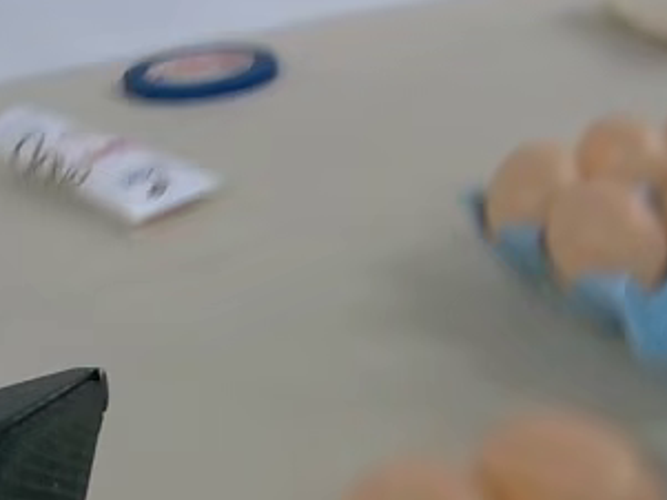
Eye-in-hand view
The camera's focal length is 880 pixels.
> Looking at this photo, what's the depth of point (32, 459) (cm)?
7.8 cm
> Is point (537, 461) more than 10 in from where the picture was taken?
no
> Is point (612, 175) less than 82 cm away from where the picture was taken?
yes
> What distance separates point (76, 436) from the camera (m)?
0.092 m
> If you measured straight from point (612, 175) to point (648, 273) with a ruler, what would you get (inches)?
2.7 in
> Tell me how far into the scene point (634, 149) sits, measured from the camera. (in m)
0.341 m
